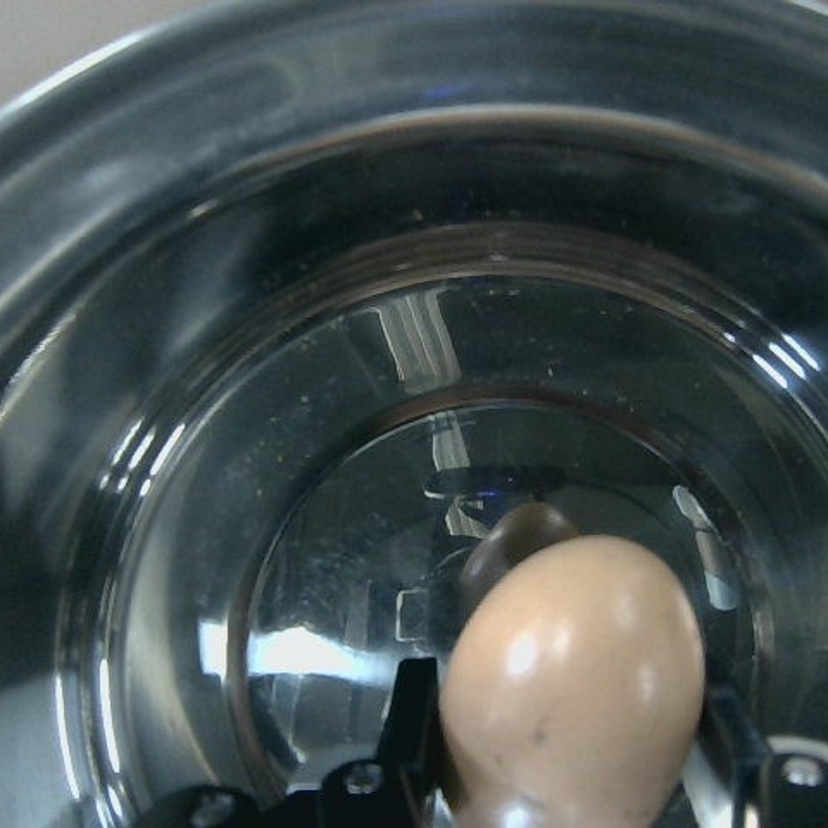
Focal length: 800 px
Seen from the camera, the egg at pixel [571, 694] lies at a depth of 12.4 cm.
